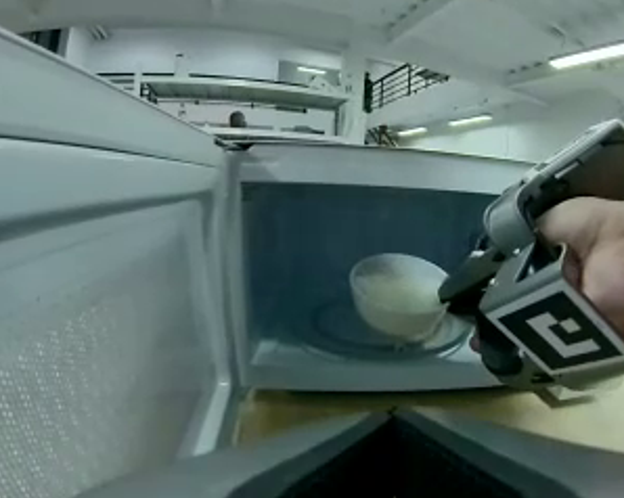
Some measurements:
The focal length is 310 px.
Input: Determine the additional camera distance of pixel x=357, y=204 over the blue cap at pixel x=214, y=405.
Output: I don't see the blue cap anywhere in the frame.
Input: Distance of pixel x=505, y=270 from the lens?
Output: 5.9 inches
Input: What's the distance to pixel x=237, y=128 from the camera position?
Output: 109.2 inches
